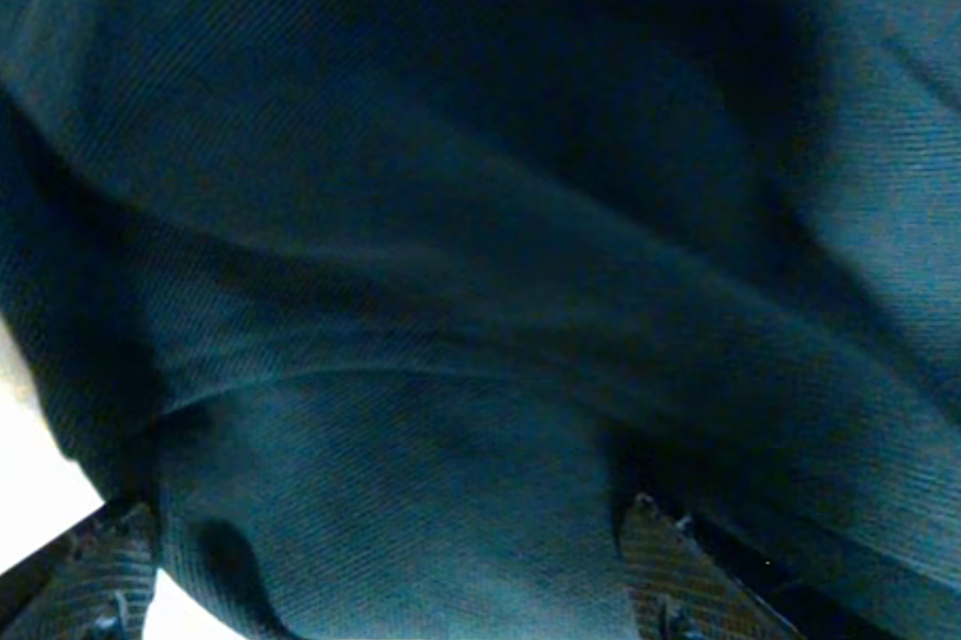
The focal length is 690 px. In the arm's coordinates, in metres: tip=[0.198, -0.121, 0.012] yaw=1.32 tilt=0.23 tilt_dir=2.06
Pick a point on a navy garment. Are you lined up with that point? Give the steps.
Navy garment: pixel (501, 214)
Spot straight below the gripper: (373, 483)
Error right in the picture ≈ 0.017 m
Error up in the picture ≈ 0.042 m
Picture right, in the arm's axes = (cos(yaw), sin(yaw)) = (cos(1.32), sin(1.32)) = (0.248, 0.969)
Picture up, in the arm's axes = (-sin(yaw), cos(yaw)) = (-0.969, 0.248)
Move = error right × picture right + error up × picture up = 0.017 × (0.248, 0.969) + 0.042 × (-0.969, 0.248) = (-0.036, 0.027) m
New position = tip + move = (0.198, -0.121) + (-0.036, 0.027) = (0.162, -0.094) m
Length of the move = √((-0.036)² + 0.027²) = 0.045 m
Lined up (within 0.02 m)? 0.045 ≥ 0.02, so no
